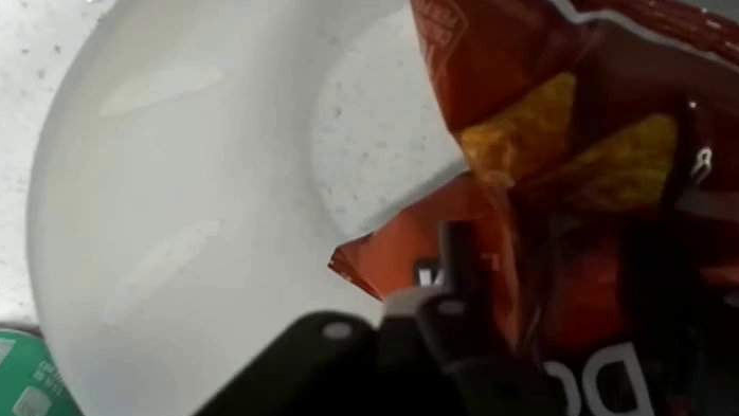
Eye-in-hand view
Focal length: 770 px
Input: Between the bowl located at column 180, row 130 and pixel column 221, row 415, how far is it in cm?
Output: 12.3
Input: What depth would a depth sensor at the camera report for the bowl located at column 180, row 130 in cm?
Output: 21.1
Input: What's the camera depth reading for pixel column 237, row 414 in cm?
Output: 10.2
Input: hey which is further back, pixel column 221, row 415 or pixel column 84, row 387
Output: pixel column 84, row 387
